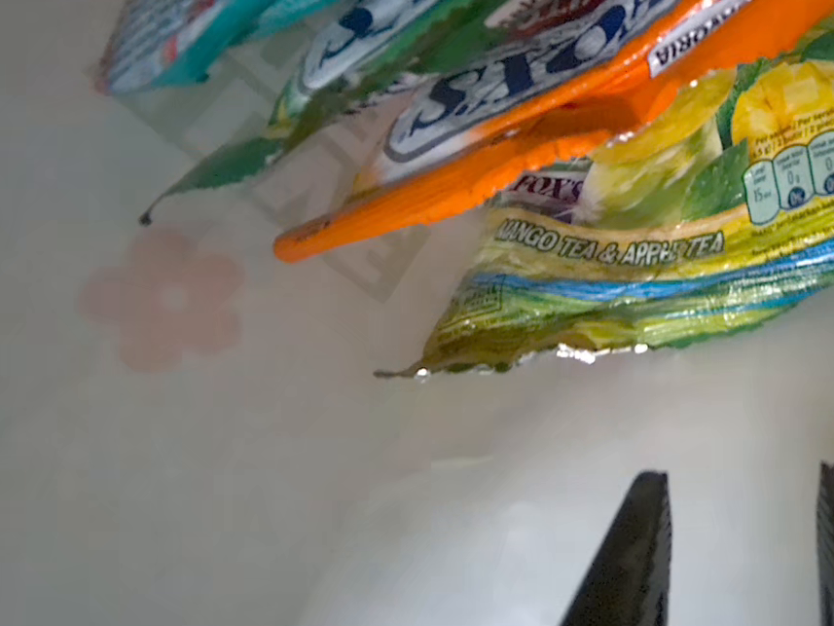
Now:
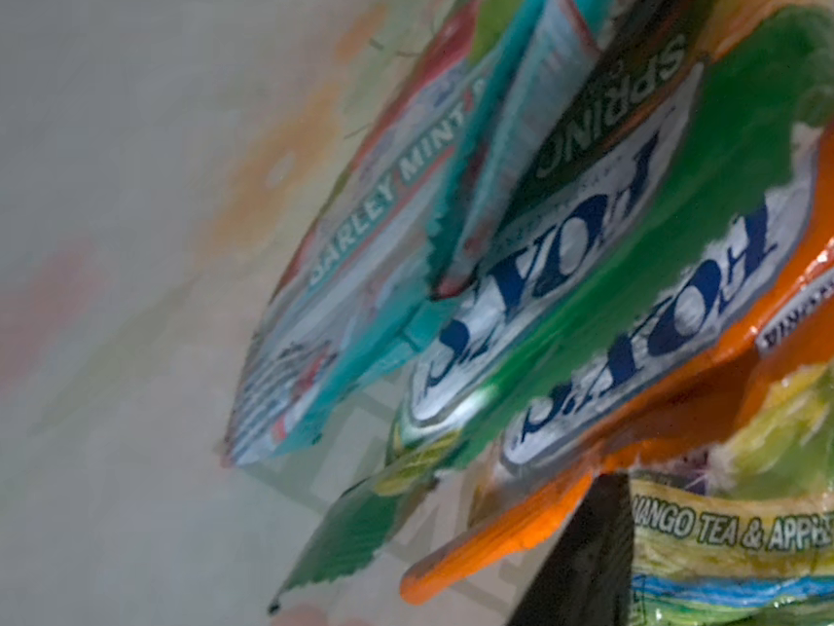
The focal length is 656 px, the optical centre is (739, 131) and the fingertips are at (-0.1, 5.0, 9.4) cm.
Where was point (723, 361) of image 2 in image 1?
[616, 74]
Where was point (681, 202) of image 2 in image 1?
out of view
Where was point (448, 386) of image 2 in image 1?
[346, 57]
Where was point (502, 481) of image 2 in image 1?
[385, 167]
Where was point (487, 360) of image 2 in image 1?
[391, 33]
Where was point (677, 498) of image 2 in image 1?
[545, 223]
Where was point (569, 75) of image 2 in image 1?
out of view
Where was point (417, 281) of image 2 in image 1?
out of view
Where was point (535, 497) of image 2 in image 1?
[415, 186]
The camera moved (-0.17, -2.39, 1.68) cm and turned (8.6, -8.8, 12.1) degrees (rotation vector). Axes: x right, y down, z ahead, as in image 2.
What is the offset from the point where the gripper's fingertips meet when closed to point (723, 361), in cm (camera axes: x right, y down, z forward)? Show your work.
Match in image 1: (616, 74)
Lens distortion: small, but non-square pixels can throw off triangulation
Depth ~ 11.2 cm
Right of the camera ~ -0.3 cm
Down from the camera ~ 3.7 cm
Offset = (right, down, depth) - fingertips = (-0.3, 3.7, 11.2) - (-0.1, 5.0, 9.4) = (-0.2, -1.3, 1.8) cm
Is that point where the fingertips would close? no
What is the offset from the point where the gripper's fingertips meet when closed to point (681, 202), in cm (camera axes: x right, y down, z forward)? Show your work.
Match in image 1: out of view, so can't triangulate
Depth ~ 9.6 cm
Right of the camera = (x - centre x) * depth / focal length = (681 - 739) * 9.6 / 656 = -0.8 cm
Down from the camera = (y - centre y) * depth / focal length = (202 - 131) * 9.6 / 656 = 1.0 cm
Offset = (right, down, depth) - fingertips = (-0.8, 1.0, 9.6) - (-0.1, 5.0, 9.4) = (-0.7, -4.0, 0.2) cm
Is that point where the fingertips would close? no
